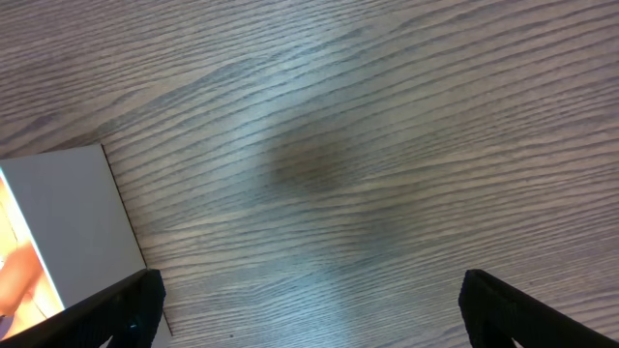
Distance, point [178, 137] to point [241, 290]? Give it in centimetres. Answer: Roughly 14.8 cm.
Depth ordering question: point [529, 323] in front of point [361, 312] relative to the camera? (Y/N) Answer: Y.
Report the depth value at point [241, 290]. Give it in centimetres. Answer: Roughly 28.9 cm.
Using depth, how far is point [608, 103] from point [529, 323]? Give it in centimetres. Answer: Roughly 29.4 cm.
how far away is point [323, 328] from point [361, 312]
Give it in centimetres. Answer: Roughly 3.9 cm.
how far away is point [178, 137] from the camera in this shot
Give it in centimetres. Answer: Roughly 26.2 cm.
